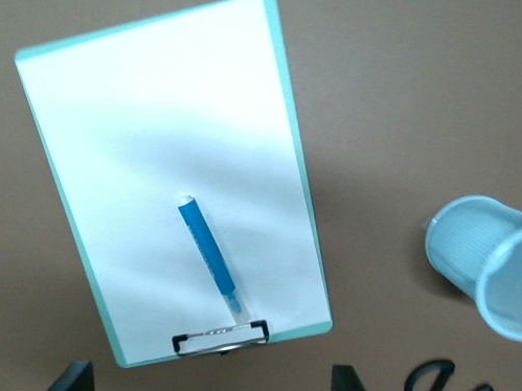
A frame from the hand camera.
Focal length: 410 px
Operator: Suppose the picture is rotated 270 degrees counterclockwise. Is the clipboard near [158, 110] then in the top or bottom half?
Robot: Top.
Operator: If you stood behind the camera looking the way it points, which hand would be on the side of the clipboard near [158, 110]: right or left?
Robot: Left.
